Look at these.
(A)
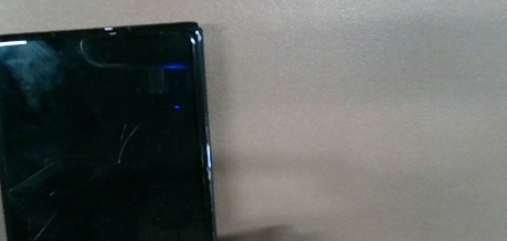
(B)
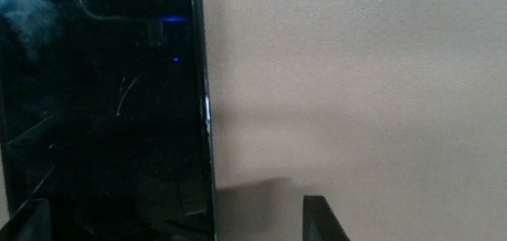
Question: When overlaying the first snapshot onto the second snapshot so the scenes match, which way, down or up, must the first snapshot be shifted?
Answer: Up.

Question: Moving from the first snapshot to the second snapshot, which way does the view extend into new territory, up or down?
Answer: Down.

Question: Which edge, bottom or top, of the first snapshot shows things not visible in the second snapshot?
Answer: Top.

